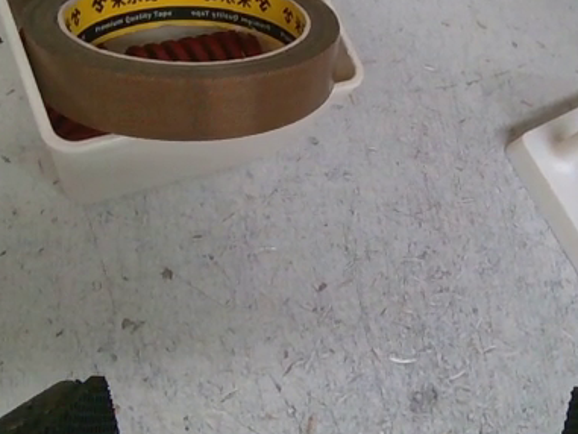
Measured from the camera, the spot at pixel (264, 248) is 254mm away.
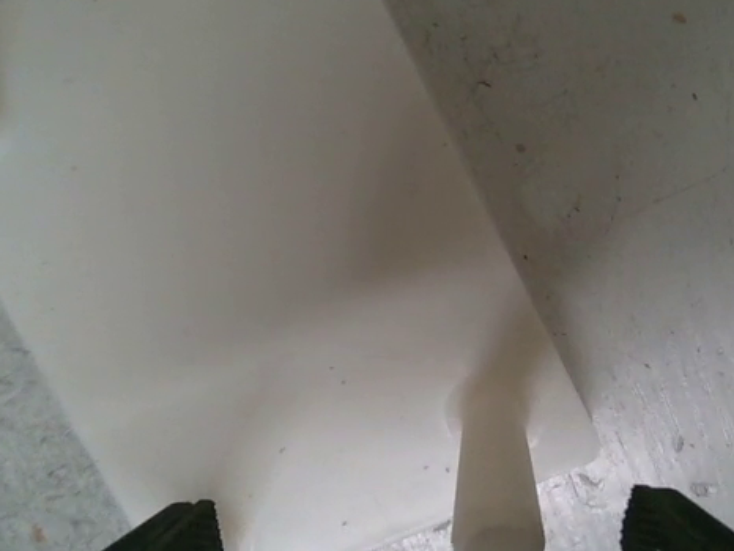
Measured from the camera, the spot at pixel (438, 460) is 145mm away.
